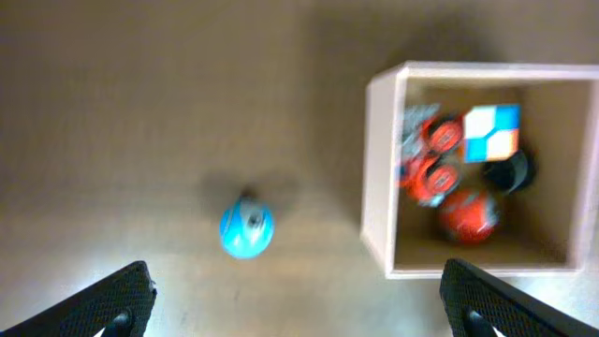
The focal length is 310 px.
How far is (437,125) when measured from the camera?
300 millimetres

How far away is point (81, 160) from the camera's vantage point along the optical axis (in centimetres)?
35.1

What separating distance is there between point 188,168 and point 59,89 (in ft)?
0.545

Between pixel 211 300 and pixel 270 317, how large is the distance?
0.257 feet

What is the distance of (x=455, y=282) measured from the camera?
0.289ft

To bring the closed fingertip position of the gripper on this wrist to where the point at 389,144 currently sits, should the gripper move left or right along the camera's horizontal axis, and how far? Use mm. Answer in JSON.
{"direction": "right", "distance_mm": 82}

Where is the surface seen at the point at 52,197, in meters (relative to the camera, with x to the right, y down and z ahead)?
(-0.293, 0.034, 0.357)

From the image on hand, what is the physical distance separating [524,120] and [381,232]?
0.734ft

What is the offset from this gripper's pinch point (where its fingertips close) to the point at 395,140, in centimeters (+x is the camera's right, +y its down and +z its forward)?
(8.4, -5.9, 16.8)

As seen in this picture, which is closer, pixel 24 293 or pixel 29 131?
pixel 29 131

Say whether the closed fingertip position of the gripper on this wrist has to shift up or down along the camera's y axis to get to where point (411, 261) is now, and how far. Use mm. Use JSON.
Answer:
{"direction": "down", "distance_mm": 58}

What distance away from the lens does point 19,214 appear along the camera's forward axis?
358 mm

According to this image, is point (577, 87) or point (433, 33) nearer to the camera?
point (577, 87)

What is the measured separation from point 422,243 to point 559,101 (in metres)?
0.201

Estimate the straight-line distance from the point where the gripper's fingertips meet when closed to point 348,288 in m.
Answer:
0.327

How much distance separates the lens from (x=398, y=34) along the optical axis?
0.345 metres

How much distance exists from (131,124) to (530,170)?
0.448 meters

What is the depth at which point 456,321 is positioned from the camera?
3.46 inches

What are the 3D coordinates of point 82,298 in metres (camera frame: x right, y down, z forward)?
(-0.050, 0.030, 0.069)

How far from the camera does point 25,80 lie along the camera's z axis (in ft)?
1.099

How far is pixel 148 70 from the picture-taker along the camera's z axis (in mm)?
339

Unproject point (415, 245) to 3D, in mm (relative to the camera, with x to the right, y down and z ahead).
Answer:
(131, 87, 346)

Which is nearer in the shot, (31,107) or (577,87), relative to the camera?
(577,87)

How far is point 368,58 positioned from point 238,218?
9.08 inches

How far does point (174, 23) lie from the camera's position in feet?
1.091

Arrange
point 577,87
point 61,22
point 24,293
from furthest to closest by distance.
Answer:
point 24,293, point 61,22, point 577,87

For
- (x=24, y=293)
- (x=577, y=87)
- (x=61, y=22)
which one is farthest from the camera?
(x=24, y=293)
